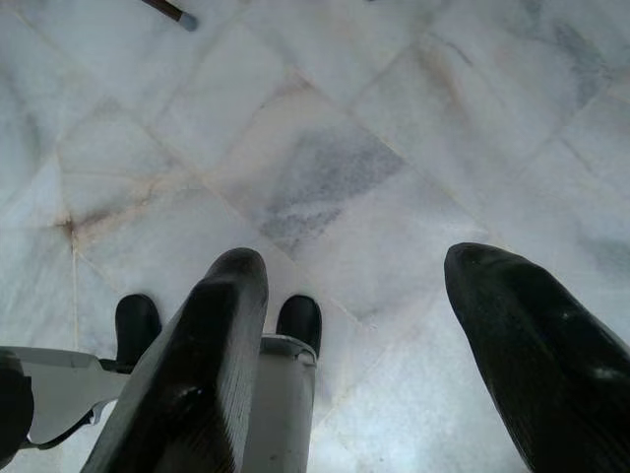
Input: Please report the distance between the lens and the surface at 169,244. I need it in cm. Leave out the unit.
Output: 68.4
Input: what is distance of the surface at 230,38 to the camera
I need it in cm. Leave out the unit.
Output: 72.6
Input: How far back from the lens is the surface at 506,60 (cm)? Leave out the unit.
Output: 67.7
Input: Please tell me whether the surface at 311,306 or the surface at 71,33 is farther from the camera.
Output: surface at 71,33
Input: i need the depth for the surface at 374,234
I need it in cm. Leave out the unit.
Output: 65.5
